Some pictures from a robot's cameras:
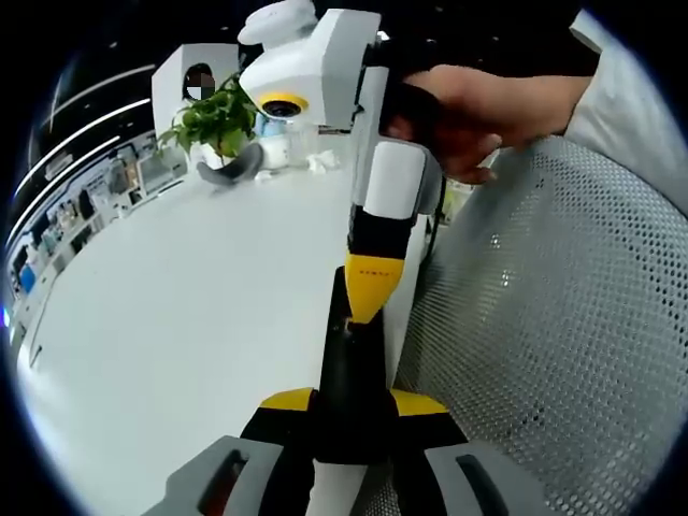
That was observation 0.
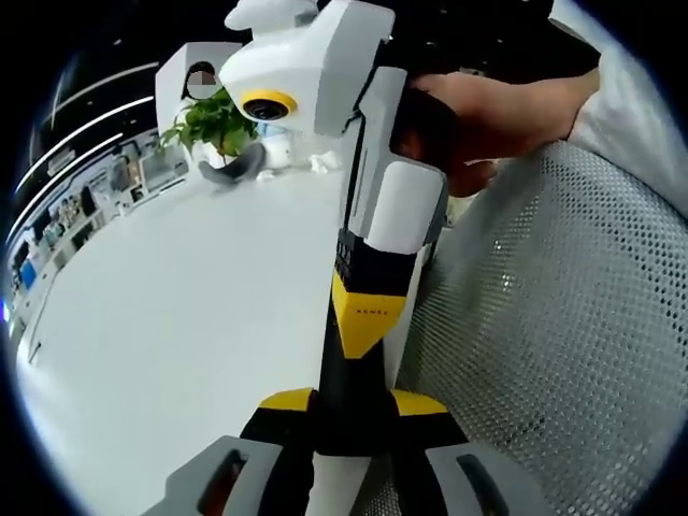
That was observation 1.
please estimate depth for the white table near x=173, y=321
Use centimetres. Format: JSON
{"answer_cm": 15.9}
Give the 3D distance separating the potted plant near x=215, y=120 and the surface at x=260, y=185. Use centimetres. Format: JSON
{"answer_cm": 24.0}
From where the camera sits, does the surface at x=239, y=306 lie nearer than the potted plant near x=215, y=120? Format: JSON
{"answer": true}
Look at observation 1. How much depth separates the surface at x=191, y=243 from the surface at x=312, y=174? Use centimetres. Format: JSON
{"answer_cm": 20.1}
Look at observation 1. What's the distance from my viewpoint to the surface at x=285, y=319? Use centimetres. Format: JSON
{"answer_cm": 16.8}
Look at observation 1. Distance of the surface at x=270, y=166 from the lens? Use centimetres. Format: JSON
{"answer_cm": 50.4}
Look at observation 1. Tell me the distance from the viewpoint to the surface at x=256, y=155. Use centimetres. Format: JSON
{"answer_cm": 47.3}
